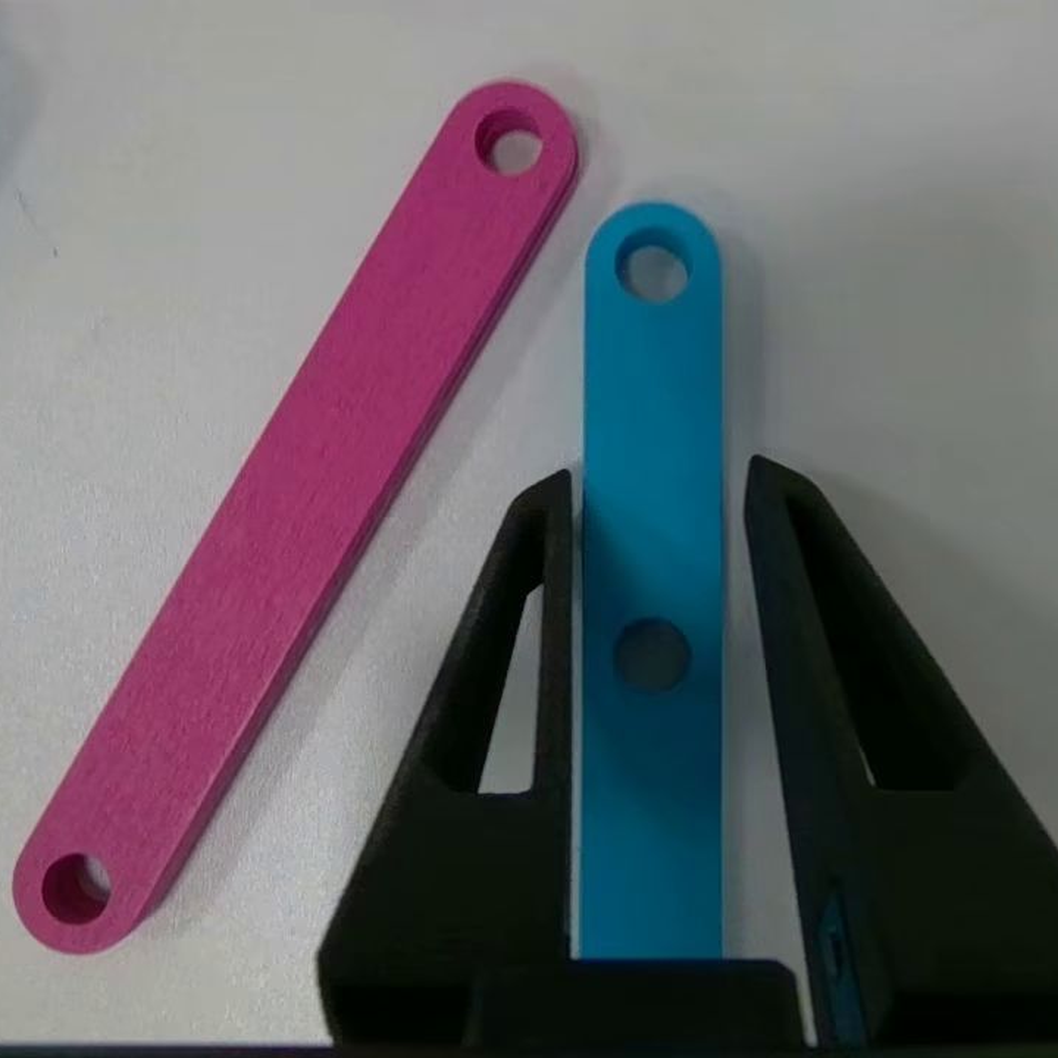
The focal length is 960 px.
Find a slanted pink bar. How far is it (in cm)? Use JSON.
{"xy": [300, 513], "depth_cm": 12.4}
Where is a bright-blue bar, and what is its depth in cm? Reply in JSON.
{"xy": [651, 382], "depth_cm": 12.3}
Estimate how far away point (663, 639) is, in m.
0.123
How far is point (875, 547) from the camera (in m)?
0.129
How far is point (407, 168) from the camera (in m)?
0.134
